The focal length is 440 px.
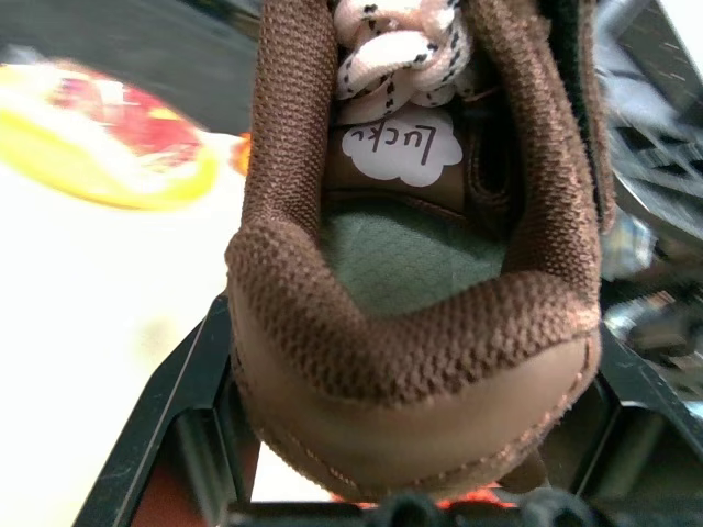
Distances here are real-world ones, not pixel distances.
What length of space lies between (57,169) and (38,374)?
0.157m

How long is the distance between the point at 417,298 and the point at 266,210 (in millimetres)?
30

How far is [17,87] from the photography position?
307 mm

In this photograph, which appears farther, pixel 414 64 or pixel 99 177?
pixel 99 177

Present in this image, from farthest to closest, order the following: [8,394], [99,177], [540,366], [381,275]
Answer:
[99,177]
[8,394]
[381,275]
[540,366]

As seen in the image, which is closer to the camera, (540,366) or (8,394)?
(540,366)

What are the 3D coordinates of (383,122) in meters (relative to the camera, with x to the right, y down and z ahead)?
(0.006, -0.026, 0.079)

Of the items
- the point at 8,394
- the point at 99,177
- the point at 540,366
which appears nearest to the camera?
the point at 540,366

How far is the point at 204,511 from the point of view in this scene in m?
0.066

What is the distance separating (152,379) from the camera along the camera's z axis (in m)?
0.066

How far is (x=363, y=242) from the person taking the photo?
80 mm

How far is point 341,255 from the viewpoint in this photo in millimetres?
80

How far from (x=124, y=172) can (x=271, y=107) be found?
31.7 centimetres

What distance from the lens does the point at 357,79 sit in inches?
2.70

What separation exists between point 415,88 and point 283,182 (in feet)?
0.087

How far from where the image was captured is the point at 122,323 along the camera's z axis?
0.269 m

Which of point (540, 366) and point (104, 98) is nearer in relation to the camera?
point (540, 366)

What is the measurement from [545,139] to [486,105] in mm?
13

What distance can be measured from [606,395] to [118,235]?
1.090ft

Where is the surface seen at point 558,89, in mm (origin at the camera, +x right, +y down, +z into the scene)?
(28, -23, 58)

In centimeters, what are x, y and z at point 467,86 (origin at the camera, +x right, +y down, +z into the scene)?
(1.8, -2.7, 6.7)

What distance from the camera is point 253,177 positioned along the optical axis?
67mm

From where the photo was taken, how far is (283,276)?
0.181 ft
